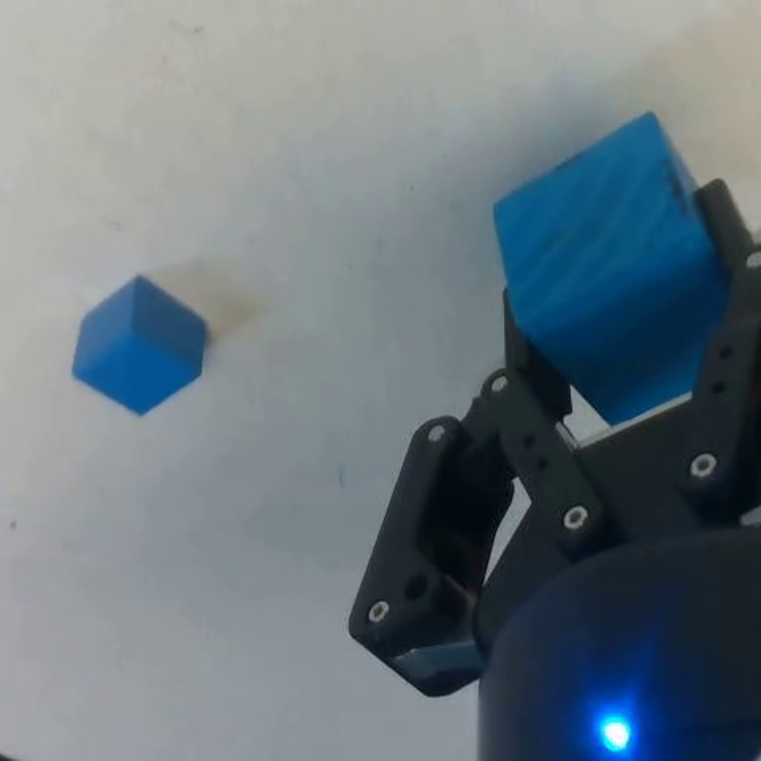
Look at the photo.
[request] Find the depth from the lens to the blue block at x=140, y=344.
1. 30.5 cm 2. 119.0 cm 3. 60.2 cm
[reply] 1
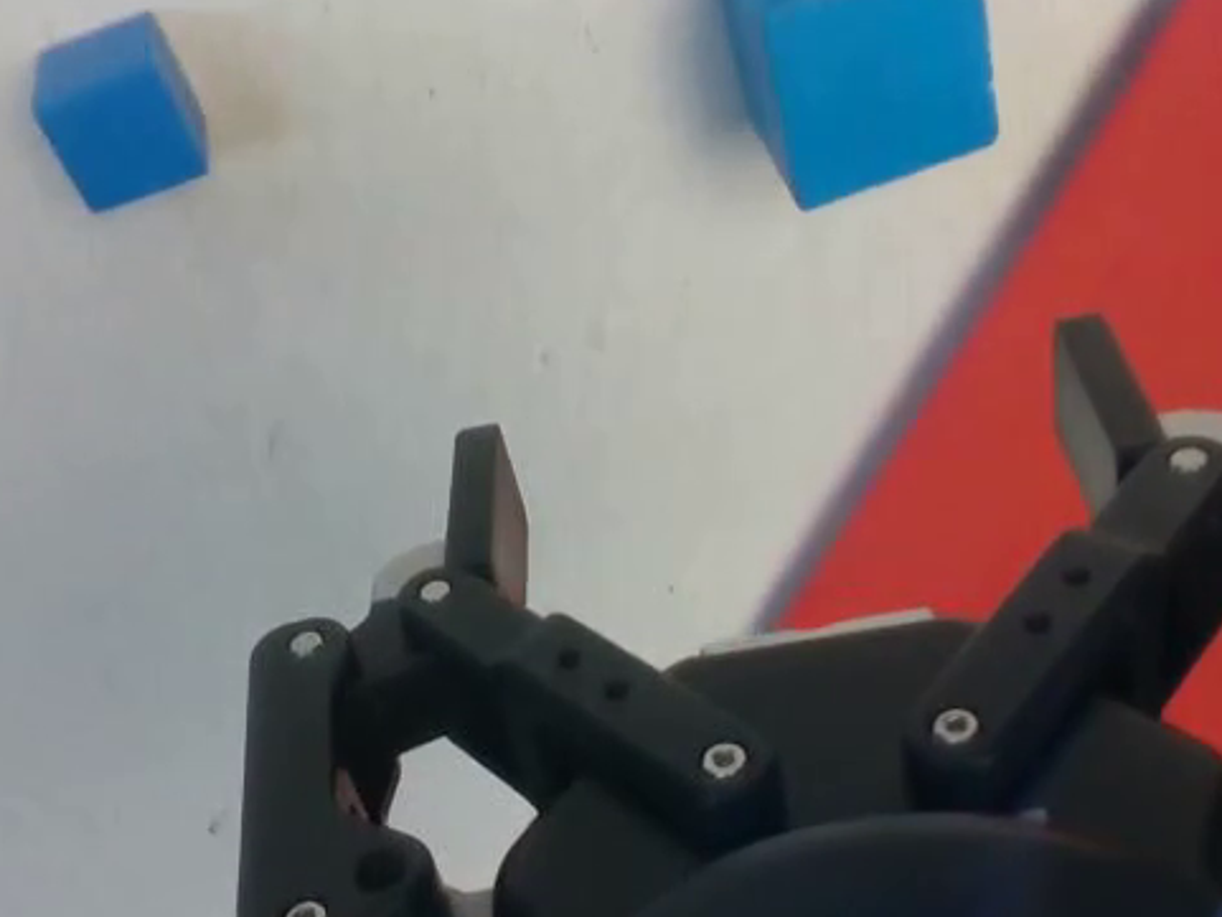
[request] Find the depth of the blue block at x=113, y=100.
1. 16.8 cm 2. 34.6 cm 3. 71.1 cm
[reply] 2
